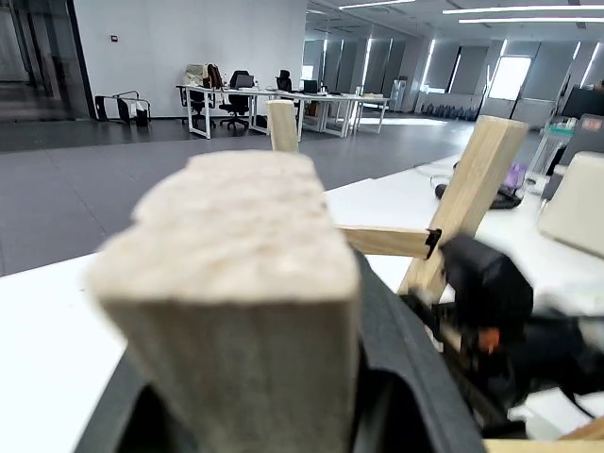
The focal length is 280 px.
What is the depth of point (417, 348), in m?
0.061
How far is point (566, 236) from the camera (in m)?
0.623
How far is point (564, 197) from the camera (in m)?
0.621
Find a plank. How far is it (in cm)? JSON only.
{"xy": [229, 285], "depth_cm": 4.4}
